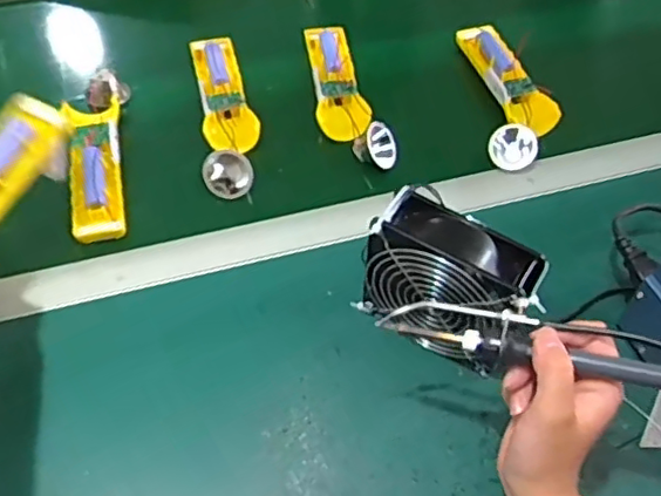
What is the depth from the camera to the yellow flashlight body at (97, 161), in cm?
63.4
